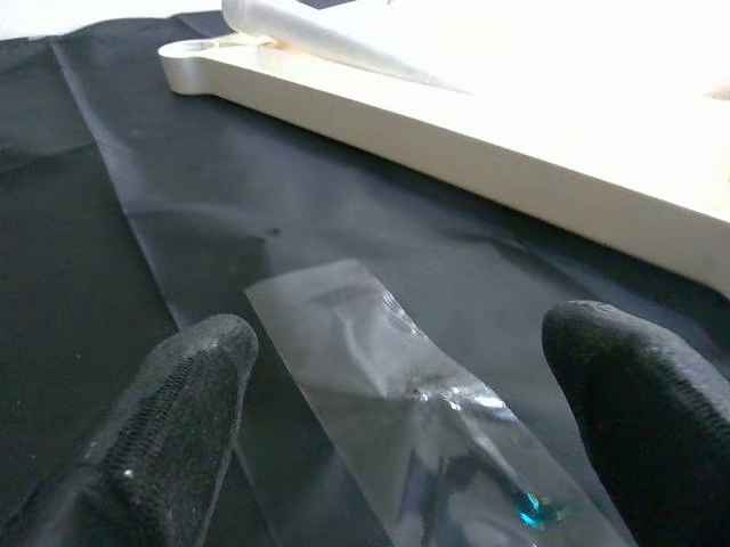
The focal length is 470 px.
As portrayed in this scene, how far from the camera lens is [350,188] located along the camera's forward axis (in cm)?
23.2

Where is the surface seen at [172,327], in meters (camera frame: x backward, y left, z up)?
(-0.168, 0.071, -0.020)

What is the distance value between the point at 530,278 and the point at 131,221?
0.179 metres

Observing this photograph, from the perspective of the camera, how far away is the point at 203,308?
0.568ft

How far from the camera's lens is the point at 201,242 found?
20.3 centimetres

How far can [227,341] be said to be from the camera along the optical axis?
87 mm

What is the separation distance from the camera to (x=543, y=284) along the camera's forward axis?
0.177 meters

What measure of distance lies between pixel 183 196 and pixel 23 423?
12.2 centimetres

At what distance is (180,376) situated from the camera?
71 mm

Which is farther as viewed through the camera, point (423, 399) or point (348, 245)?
point (348, 245)

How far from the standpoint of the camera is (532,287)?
0.175m

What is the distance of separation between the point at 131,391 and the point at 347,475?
7.1 centimetres

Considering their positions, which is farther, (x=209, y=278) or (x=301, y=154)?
(x=301, y=154)

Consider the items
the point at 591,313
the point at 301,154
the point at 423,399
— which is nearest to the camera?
the point at 591,313

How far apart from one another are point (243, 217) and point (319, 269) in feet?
0.178

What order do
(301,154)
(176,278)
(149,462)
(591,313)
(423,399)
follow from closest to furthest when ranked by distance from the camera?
1. (149,462)
2. (591,313)
3. (423,399)
4. (176,278)
5. (301,154)

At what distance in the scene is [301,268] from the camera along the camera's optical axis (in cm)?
18.6

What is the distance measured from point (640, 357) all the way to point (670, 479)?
1.8 cm

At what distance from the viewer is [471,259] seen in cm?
18.9

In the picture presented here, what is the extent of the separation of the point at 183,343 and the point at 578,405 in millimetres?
72

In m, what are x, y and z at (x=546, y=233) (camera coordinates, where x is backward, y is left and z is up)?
(-0.200, -0.077, 0.017)

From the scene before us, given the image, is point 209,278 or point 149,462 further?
point 209,278

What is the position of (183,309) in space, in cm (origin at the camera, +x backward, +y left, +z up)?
(-17.5, 7.0, -1.4)
